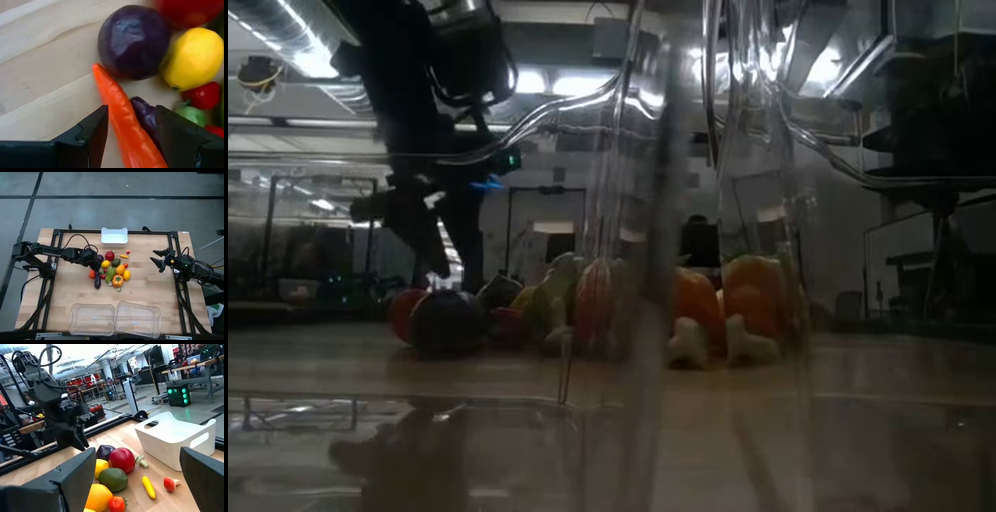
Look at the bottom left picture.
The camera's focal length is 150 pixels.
Q: Work out where to send the fingers, relative to themselves, to reach the red apple located at (123, 460). (Unit: m) Roughly is fine.
A: left by 0.01 m, down by 0.15 m and forward by 0.23 m
